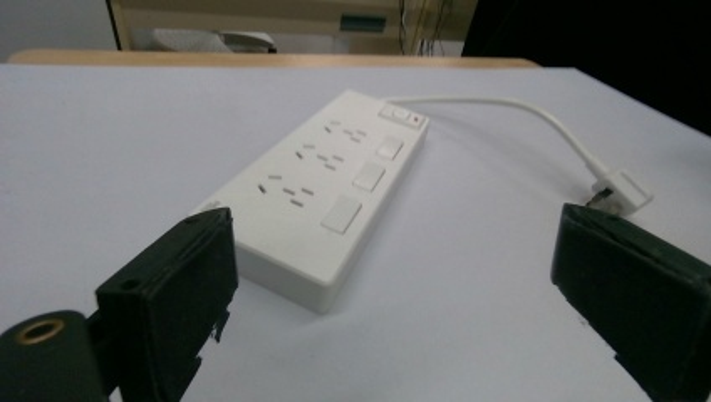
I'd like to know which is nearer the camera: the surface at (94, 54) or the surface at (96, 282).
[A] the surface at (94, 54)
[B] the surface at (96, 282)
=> B
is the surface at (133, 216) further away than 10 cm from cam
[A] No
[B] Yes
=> B
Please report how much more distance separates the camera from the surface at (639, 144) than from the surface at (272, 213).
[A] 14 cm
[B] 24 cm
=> B
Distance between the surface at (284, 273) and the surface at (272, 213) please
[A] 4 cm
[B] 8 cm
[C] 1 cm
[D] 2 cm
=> A
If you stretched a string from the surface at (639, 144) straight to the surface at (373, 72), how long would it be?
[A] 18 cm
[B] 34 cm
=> B
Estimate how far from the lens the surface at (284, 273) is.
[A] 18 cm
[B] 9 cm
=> A
